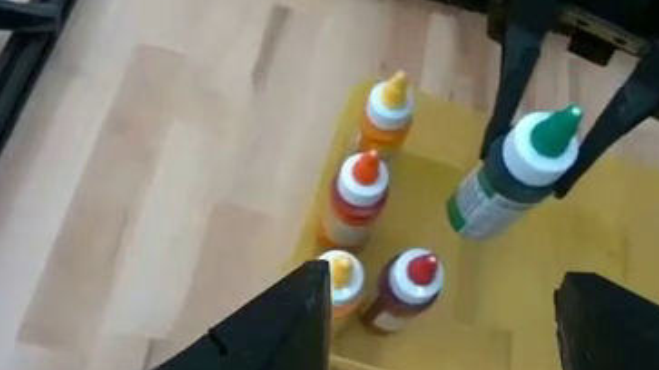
Q1. What's the fingertip-to-target distance if the target is the orange bottle at (385, 120) in inches?
A1. My estimate: 9.8 inches.

